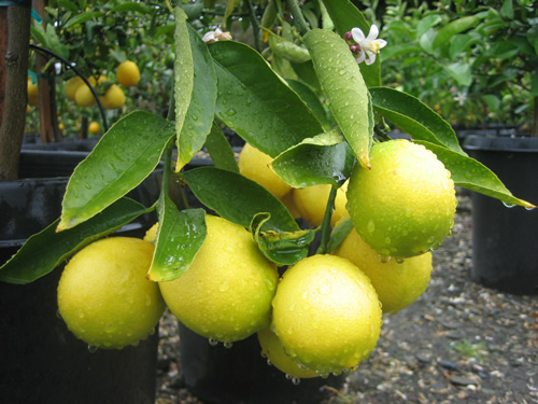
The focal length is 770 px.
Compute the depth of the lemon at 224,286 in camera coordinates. 43.8 cm
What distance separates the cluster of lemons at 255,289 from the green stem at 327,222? 7.0 cm
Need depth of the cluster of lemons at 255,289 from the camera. 44.2 cm
